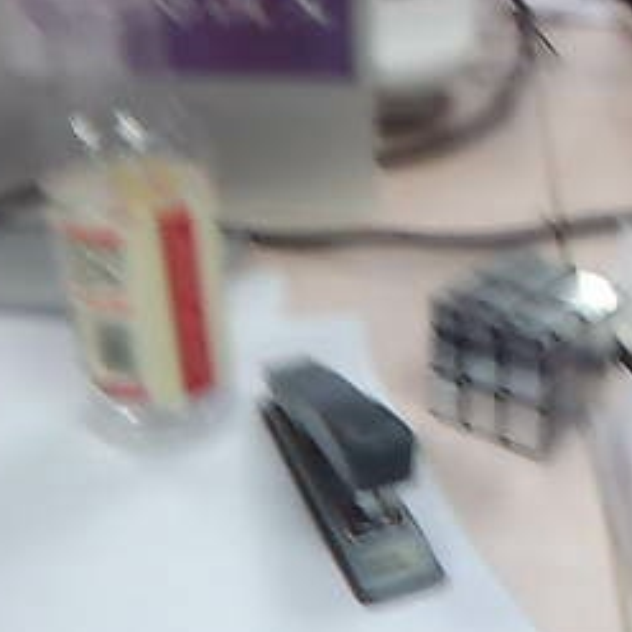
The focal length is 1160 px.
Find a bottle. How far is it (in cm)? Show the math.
Location: (131, 210)
Edge pixels: (43, 187), (202, 153)
Span in the image = sqrt((202 - 43)^2 + (187 - 153)^2) = 163 px
Physical span: about 6.0 cm
Distance = focal length * physical span / span in the image = 1160 * 6.0 / 163 = 42.7 cm
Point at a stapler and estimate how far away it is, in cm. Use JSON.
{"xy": [347, 447], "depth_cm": 40.2}
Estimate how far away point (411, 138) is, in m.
0.745
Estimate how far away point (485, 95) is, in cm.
80.4
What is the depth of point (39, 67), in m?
0.614
